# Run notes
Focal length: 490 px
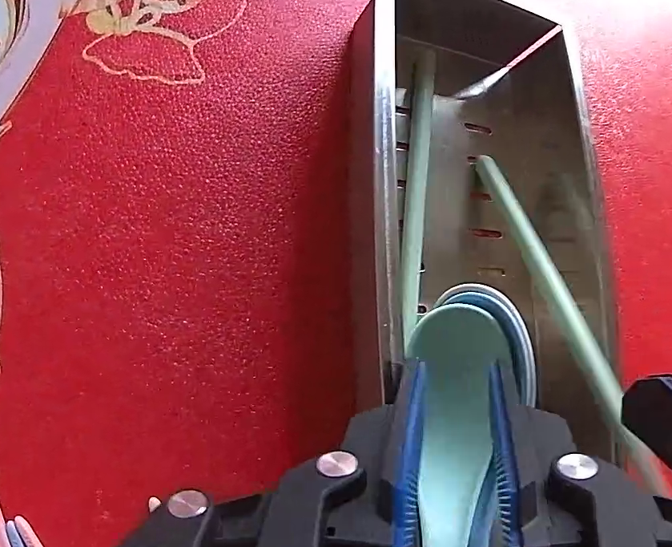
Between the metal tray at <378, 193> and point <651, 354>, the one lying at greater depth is point <651, 354>.
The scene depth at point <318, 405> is 0.161 m.
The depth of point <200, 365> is 0.151 m.
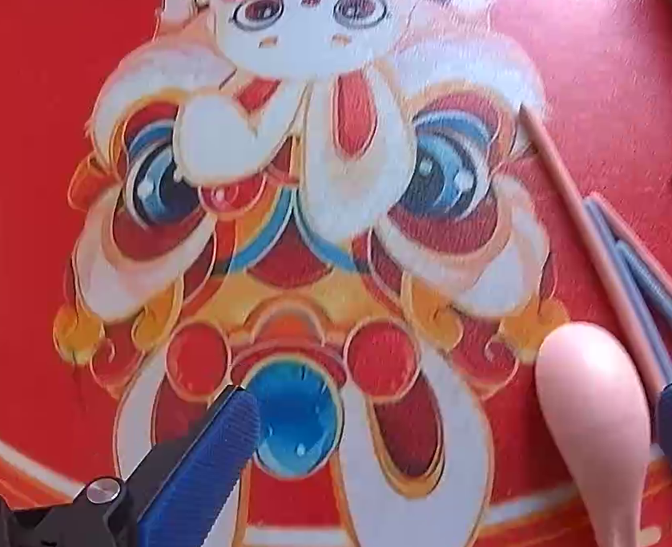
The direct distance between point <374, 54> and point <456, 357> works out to 0.140 m.
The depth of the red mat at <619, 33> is 0.211 m.
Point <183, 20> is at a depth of 0.232 m.
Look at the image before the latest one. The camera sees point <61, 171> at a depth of 0.145 m.
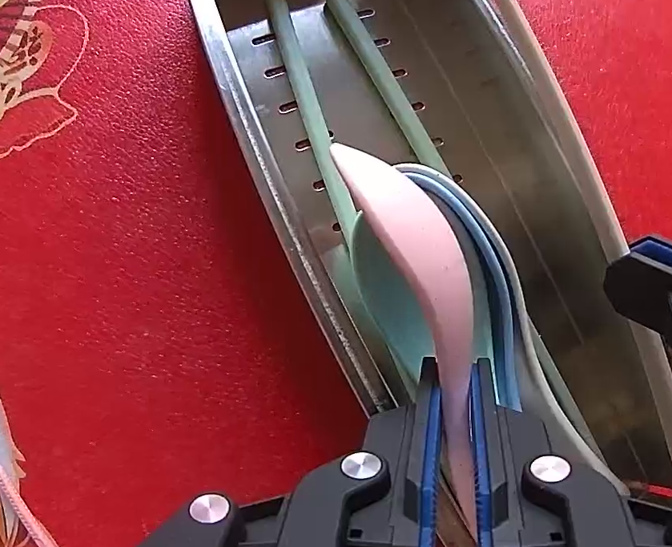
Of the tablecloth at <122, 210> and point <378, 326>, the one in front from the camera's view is point <378, 326>.
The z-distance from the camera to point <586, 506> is 0.064 m.
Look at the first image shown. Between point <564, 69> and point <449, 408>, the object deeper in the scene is point <564, 69>.
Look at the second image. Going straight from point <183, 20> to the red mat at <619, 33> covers 0.236 m.
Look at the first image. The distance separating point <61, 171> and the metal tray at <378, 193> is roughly 0.106 m.
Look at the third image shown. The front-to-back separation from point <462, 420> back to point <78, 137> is 0.051 m.
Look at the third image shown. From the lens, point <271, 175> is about 0.123 m away.
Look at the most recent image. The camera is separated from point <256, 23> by 0.174 m.
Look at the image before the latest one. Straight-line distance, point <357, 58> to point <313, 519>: 0.188 m.
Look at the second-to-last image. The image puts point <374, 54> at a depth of 0.211 m.
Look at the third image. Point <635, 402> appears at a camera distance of 0.147 m.
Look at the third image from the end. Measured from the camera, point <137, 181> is 0.154 m away.
